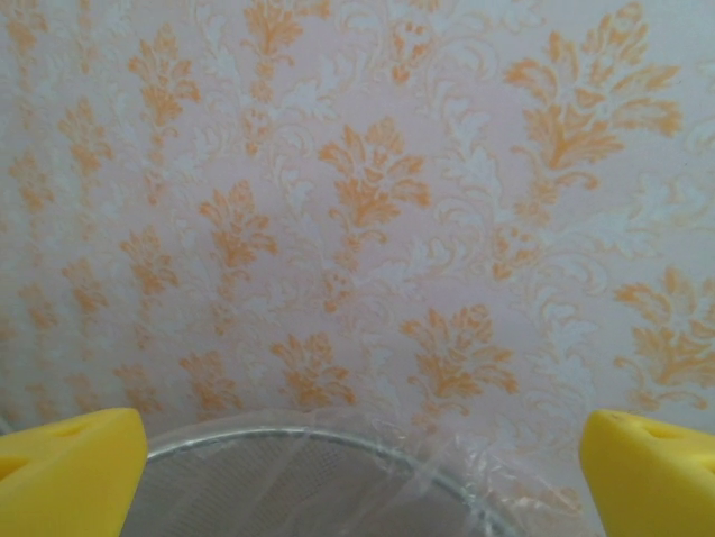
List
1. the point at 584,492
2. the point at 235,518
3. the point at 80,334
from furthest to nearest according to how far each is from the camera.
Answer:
the point at 80,334
the point at 235,518
the point at 584,492

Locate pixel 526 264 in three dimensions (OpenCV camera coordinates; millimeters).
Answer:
(69, -2, 177)

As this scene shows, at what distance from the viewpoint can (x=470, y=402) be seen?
8.26 inches

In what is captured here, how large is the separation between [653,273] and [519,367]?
66 millimetres

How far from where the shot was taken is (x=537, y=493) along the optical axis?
203 mm

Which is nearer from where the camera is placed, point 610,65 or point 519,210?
point 610,65

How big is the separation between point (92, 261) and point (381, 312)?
0.814ft

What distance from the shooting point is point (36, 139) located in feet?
1.076

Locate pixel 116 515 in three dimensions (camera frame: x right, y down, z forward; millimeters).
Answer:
(-47, 48, 85)

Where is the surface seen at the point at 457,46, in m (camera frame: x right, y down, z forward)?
(0.038, -0.085, 0.165)

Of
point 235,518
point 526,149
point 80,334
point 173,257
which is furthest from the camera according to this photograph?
point 80,334

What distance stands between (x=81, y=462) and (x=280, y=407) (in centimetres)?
21.1

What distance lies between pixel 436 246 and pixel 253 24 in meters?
0.137

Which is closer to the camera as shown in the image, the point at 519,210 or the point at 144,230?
the point at 519,210

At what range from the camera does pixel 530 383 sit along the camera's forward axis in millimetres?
192

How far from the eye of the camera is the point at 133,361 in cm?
35.1

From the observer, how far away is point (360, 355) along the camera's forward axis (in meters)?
0.235

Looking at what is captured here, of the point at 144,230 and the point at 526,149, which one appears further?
the point at 144,230

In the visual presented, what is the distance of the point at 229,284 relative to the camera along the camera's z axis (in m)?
0.269

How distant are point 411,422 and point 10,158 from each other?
0.373 metres

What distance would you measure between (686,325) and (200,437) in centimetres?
20.5

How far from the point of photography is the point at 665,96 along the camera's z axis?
139mm

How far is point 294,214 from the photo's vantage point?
0.749ft
